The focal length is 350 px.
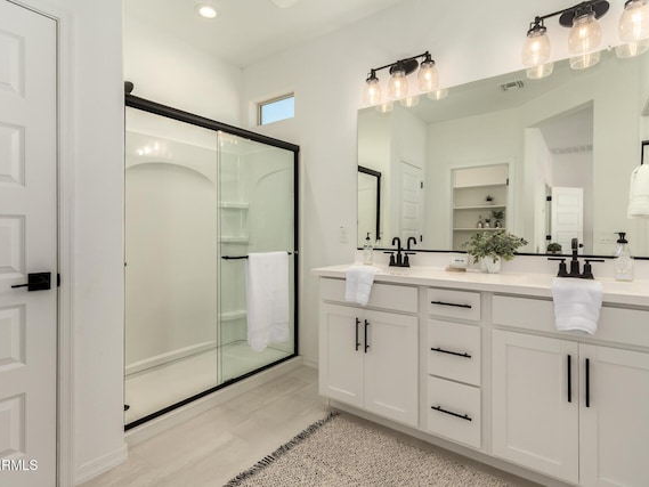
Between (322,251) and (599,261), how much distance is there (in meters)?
1.84

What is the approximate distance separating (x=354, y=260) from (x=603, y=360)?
166 cm

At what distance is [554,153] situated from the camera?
199 centimetres

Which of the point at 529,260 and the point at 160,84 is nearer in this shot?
the point at 529,260

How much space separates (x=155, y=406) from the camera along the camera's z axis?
2.15 m

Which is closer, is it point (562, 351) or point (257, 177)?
point (562, 351)

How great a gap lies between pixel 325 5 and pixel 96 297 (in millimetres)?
2443

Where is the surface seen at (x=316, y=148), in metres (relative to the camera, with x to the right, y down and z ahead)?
(-0.07, -0.81, 2.97)

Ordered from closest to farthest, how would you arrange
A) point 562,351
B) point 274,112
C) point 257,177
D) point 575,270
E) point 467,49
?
1. point 562,351
2. point 575,270
3. point 467,49
4. point 257,177
5. point 274,112

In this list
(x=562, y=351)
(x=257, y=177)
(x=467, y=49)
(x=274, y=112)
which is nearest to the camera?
(x=562, y=351)

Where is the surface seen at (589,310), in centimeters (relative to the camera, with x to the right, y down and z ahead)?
(106, 27, 140)

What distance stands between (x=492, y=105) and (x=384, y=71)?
0.83 m

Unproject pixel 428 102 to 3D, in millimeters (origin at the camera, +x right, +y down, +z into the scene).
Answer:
(713, -973, 2409)

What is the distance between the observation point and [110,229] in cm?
172

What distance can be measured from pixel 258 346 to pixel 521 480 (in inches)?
67.0

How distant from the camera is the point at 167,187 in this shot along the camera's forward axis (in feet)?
9.66

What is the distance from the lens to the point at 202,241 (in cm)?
321

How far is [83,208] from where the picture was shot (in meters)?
1.62

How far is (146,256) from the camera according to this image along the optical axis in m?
2.86

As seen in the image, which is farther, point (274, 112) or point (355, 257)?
point (274, 112)

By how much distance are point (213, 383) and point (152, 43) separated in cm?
267

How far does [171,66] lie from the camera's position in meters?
2.92

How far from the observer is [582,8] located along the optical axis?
1.86 metres
